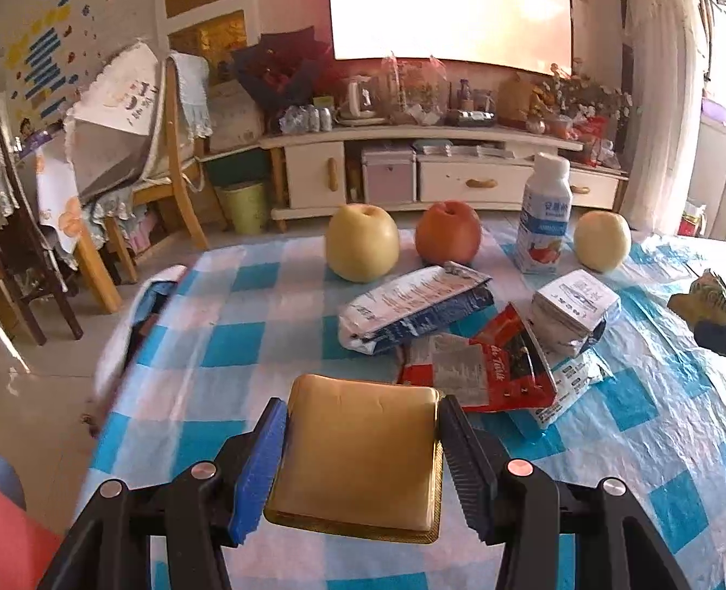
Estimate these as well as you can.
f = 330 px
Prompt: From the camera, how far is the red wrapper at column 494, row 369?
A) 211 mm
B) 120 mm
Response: A

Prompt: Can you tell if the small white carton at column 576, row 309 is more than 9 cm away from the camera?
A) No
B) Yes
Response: B

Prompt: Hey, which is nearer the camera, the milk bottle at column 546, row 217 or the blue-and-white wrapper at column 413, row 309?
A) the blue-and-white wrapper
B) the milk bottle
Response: A

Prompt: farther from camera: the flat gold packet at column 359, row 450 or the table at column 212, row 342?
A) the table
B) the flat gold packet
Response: A

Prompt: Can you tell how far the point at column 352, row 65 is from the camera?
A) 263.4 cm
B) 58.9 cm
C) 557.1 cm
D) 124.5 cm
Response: D

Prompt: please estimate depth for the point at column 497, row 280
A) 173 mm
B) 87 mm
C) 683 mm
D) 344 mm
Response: D

